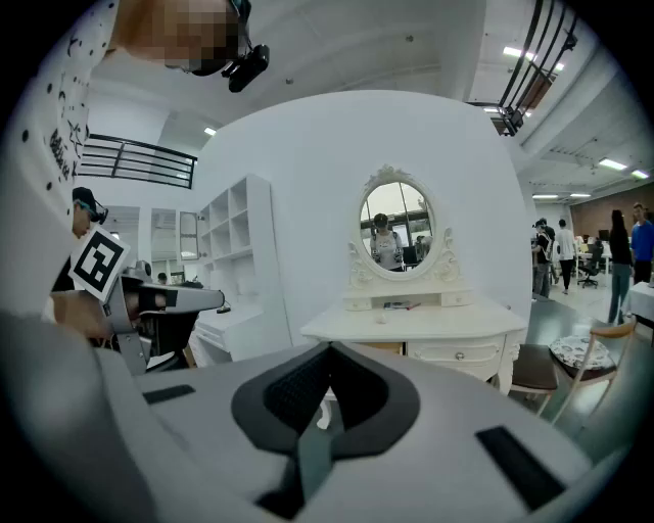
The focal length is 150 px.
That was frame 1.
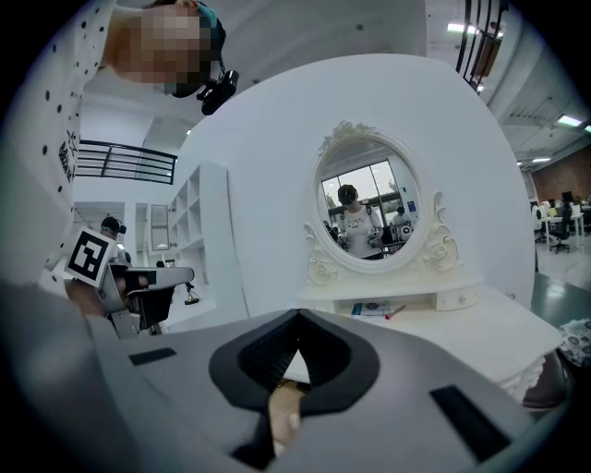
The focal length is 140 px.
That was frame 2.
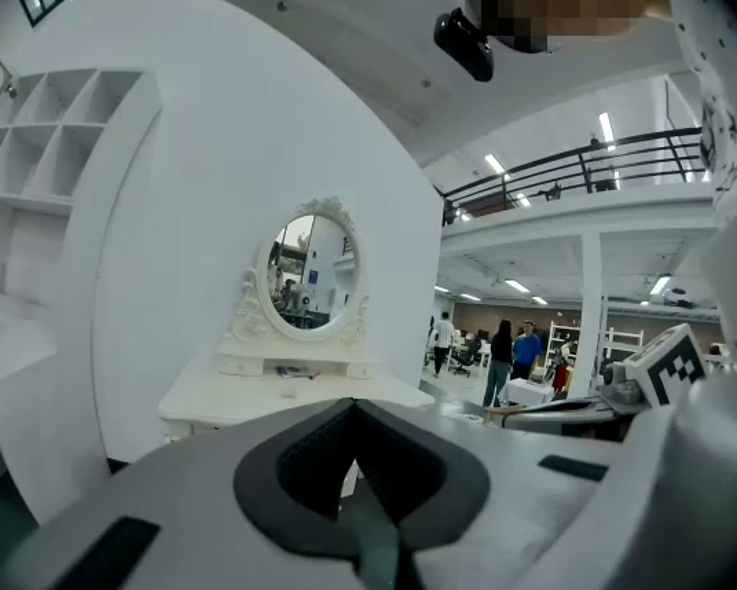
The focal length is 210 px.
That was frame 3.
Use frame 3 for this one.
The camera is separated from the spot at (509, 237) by 291.7 centimetres.
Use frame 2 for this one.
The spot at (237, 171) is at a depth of 103.7 centimetres.
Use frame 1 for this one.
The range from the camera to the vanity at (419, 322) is 59.4 centimetres.
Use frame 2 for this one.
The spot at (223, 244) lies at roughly 100.3 centimetres from the camera.
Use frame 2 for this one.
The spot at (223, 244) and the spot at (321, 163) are 88.8 centimetres apart.
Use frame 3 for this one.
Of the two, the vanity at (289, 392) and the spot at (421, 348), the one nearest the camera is the vanity at (289, 392).
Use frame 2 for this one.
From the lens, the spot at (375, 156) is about 53.8 centimetres away.
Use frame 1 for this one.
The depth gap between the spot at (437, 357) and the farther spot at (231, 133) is 115.9 centimetres.
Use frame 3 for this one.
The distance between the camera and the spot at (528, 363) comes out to 332.2 centimetres.
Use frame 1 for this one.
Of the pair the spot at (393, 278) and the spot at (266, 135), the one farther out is the spot at (266, 135).
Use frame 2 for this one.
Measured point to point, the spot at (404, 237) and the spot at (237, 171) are 121.4 centimetres apart.
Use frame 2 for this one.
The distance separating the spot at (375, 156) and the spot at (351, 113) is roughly 28.3 centimetres.
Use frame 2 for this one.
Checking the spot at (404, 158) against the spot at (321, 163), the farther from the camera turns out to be the spot at (321, 163).
